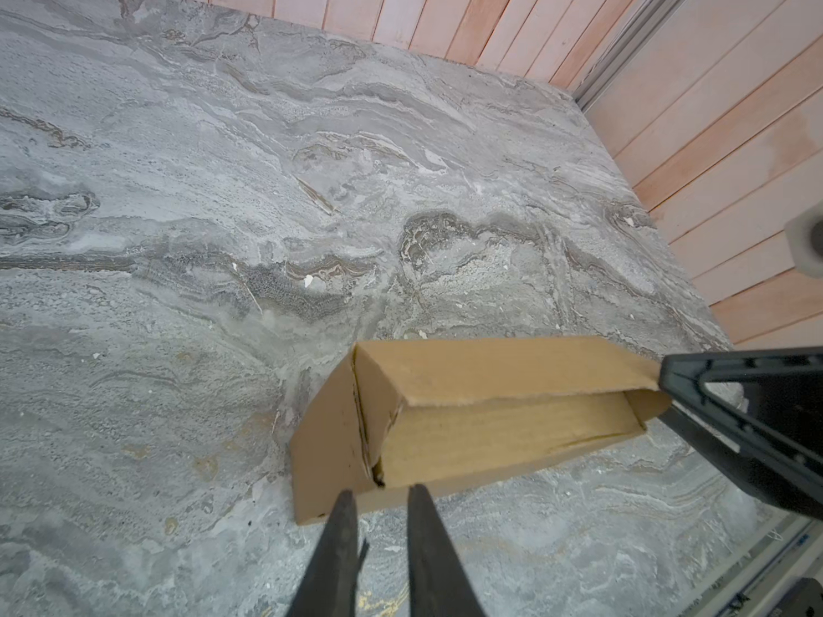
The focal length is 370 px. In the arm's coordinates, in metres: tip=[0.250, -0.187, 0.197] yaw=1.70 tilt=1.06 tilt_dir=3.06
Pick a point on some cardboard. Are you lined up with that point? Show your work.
Cardboard: at (402, 405)
Where the gripper would land if it went straight down: (276, 533)
Offset right in the picture ≈ 0.013 m
Offset up in the picture ≈ 0.029 m
Picture right, in the arm's axes = (cos(yaw), sin(yaw)) = (cos(1.70), sin(1.70)) = (-0.129, 0.992)
Picture up, in the arm's axes = (-sin(yaw), cos(yaw)) = (-0.992, -0.129)
Move = offset right × picture right + offset up × picture up = 0.013 × (-0.129, 0.992) + 0.029 × (-0.992, -0.129) = (-0.030, 0.009) m
Goal = tip + move = (0.250, -0.187) + (-0.030, 0.009) = (0.220, -0.178) m
Distance to move = √((-0.030)² + 0.009²) = 0.031 m
Lined up (within 0.02 m)? 0.031 ≥ 0.02, so no
